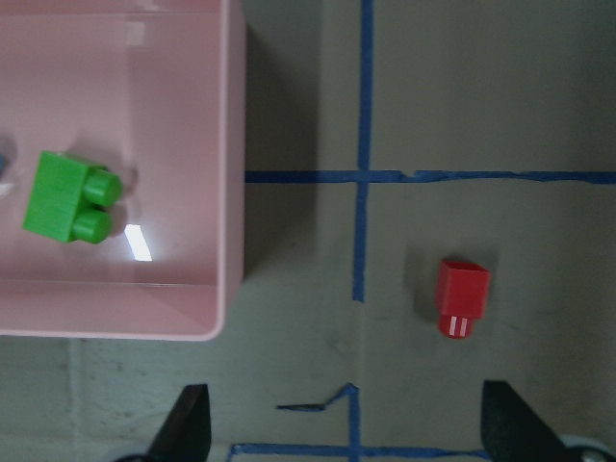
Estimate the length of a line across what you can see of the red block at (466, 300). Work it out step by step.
True size ≈ 3.6 cm
Edges: (436, 296), (485, 303)
Size in the image = √((485 − 436)² + (303 − 296)²) = 49 px
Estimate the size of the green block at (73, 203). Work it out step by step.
True size ≈ 6.4 cm
Edges: (64, 240), (84, 160)
Size in the image = √((84 − 64)² + (240 − 160)²) = 82 px
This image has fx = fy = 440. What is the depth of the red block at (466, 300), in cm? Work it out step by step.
Depth = focal length × true size / size in the image = 440 × 3.6 / 49 = 32.3 cm
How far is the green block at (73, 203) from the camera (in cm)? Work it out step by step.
Depth = focal length × true size / size in the image = 440 × 6.4 / 82 = 34.3 cm
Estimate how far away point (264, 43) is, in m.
0.350
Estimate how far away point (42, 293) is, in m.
0.359
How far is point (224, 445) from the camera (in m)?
0.393
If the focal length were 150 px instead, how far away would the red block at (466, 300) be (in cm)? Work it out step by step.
Depth = focal length × true size / size in the image = 150 × 3.6 / 49 = 11.0 cm
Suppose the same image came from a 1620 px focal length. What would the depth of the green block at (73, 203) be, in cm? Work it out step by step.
Depth = focal length × true size / size in the image = 1620 × 6.4 / 82 = 126.4 cm
